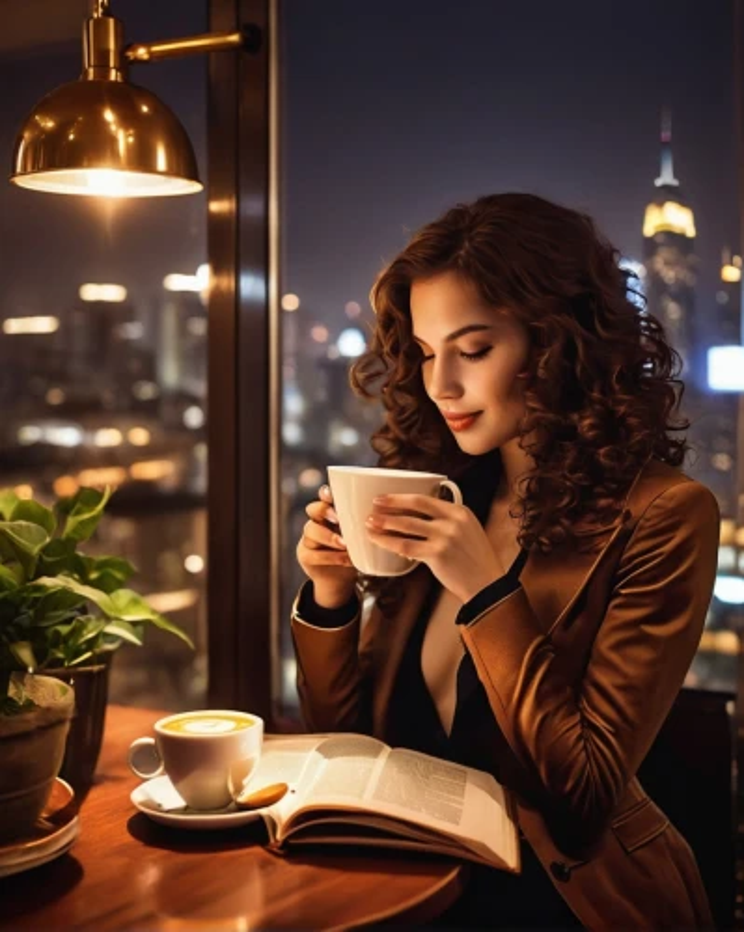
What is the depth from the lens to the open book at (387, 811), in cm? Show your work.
Edge pixels: (257, 782), (509, 810)
True size parallel to the image plane ≈ 27.7 cm
Size in pixels = √((509 - 257)² + (810 - 782)²) = 254 px
Focal length ≈ 1060 px
Distance = focal length · true size / size in pixels = 1060 · 27.7 / 254 = 115.6 cm
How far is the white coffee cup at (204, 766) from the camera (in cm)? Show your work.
Edge pixels: (129, 754), (261, 754)
True size parallel to the image plane ≈ 14.9 cm
Size in pixels = 261 - 129 = 132 px
Distance = focal length · true size / size in pixels = 1060 · 14.9 / 132 = 119.7 cm
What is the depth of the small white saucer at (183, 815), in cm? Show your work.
Edge pixels: (132, 789), (240, 826)
True size parallel to the image plane ≈ 12.9 cm
Size in pixels = √((240 - 132)² + (826 - 789)²) = 114 px
Distance = focal length · true size / size in pixels = 1060 · 12.9 / 114 = 119.9 cm
